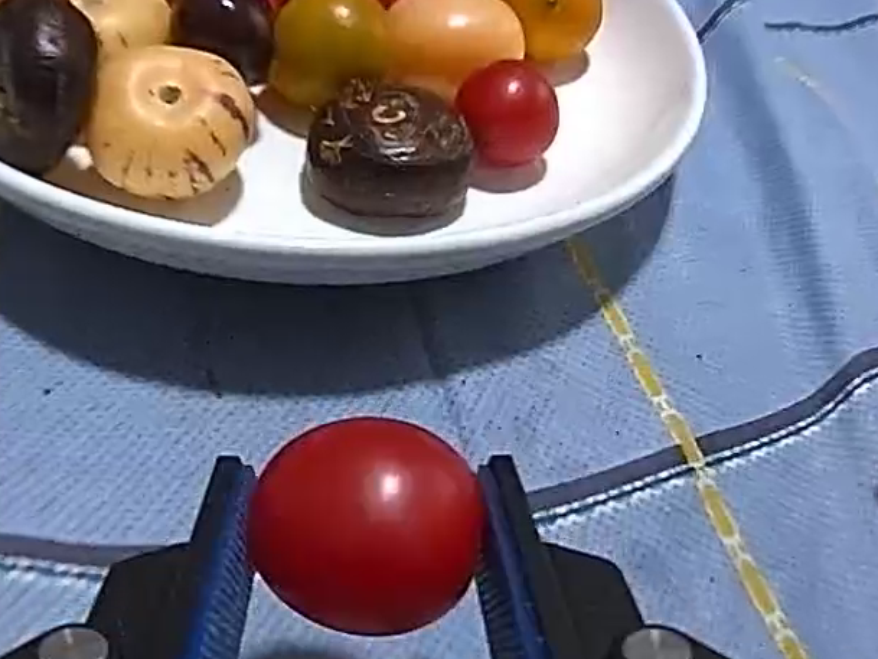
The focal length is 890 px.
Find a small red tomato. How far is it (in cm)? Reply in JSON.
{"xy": [361, 516], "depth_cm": 10.3}
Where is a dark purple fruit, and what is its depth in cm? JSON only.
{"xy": [32, 55], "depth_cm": 18.6}
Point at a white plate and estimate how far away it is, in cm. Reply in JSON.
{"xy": [633, 107], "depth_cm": 26.3}
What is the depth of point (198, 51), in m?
0.212
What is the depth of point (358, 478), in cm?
10.6
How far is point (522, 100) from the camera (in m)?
0.231
